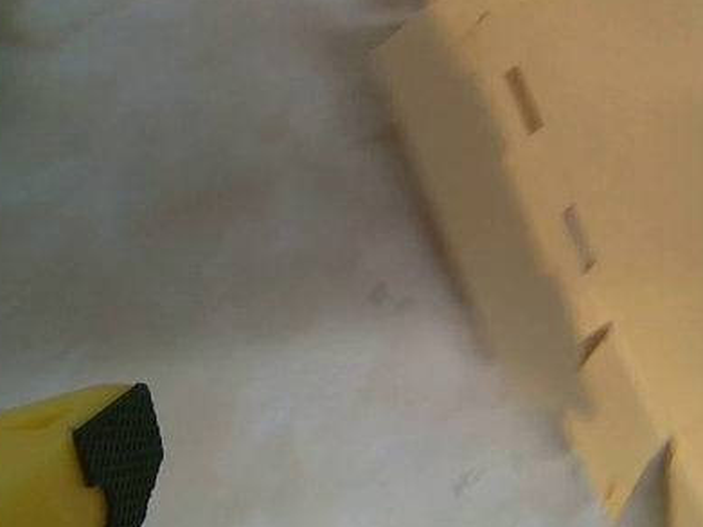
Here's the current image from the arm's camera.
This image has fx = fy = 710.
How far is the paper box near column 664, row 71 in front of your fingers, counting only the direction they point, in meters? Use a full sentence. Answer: Only counting the approach direction, the paper box near column 664, row 71 is forward of the fingertip plane by 0.164 m.
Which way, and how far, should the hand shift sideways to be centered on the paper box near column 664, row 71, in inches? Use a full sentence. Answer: Relative to the jaws, the side-to-side position of the paper box near column 664, row 71 is 2.8 in to the right.
